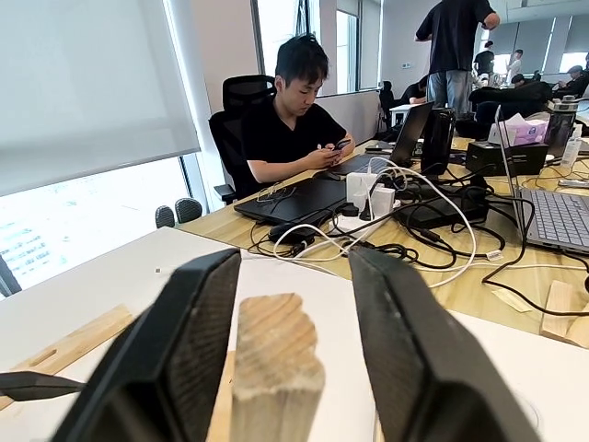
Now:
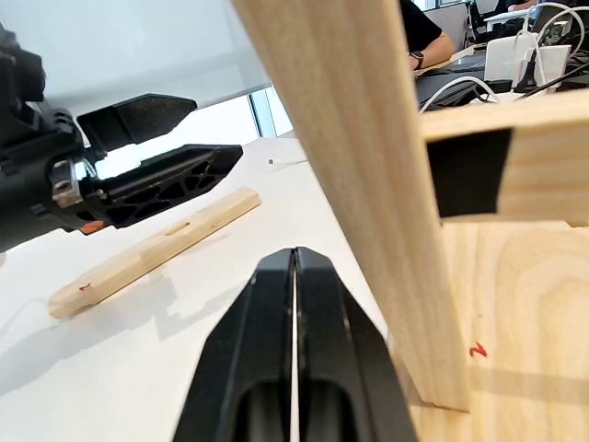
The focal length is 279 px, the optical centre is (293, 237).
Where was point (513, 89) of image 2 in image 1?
[358, 216]
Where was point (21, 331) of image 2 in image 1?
out of view
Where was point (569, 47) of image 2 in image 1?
[393, 191]
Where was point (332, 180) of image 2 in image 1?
moved
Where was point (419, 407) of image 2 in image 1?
out of view
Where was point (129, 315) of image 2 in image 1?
out of view
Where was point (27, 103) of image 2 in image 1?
out of view
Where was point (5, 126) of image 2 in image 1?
out of view
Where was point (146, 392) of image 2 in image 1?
out of view
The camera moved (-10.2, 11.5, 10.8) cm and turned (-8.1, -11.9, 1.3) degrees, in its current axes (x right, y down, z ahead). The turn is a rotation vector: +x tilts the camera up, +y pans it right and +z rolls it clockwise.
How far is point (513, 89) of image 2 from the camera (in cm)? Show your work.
Same point in image 1: (358, 216)
Lens distortion: small
With the camera's turn undone = (358, 216) rotated by (8.1, 11.9, -1.3) degrees = (425, 170)
Shift in x = 425 - 513 = -88 px
Pixels from centre = 425 - 293 = 132 px
Depth = (focal length × move right - pixels from centre × move ahead) / shift = (279 × (-10.2) - 132 × 10.8) / (-88) = (-2845.8 - 1425.6) / (-88) = -4271.4 / (-88) = 48.5 cm
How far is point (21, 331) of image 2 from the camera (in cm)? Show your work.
Same point in image 1: out of view, so can't triangulate
Depth by eye ≈ 26.1 cm
